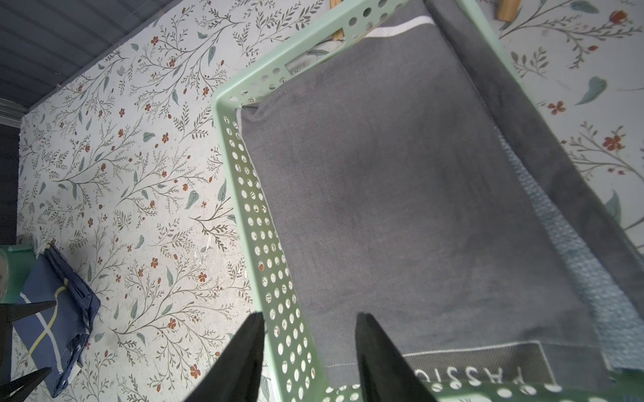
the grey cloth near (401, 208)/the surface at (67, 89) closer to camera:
grey cloth near (401, 208)
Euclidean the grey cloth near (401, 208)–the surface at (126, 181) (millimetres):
487
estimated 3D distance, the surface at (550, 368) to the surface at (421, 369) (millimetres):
77
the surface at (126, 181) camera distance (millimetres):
424
